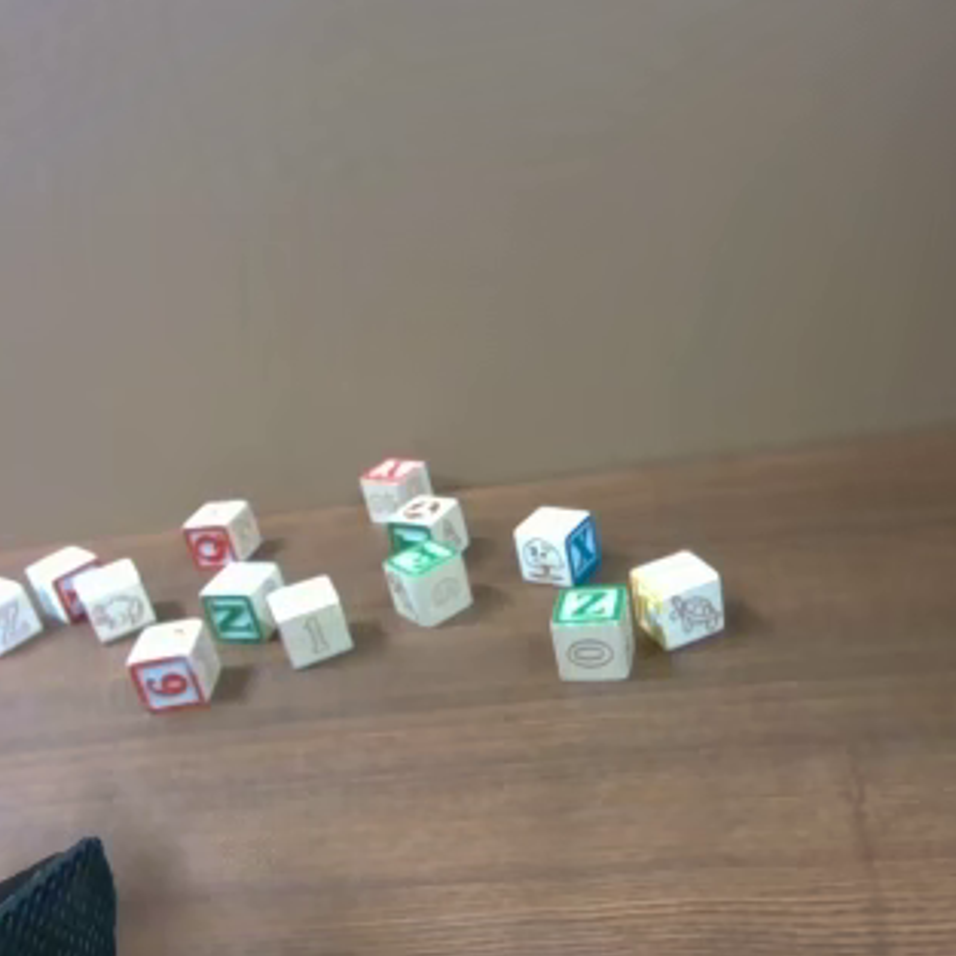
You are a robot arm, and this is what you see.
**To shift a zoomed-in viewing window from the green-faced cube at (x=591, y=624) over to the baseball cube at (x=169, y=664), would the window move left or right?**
left

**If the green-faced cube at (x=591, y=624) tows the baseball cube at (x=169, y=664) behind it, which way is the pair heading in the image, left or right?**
right

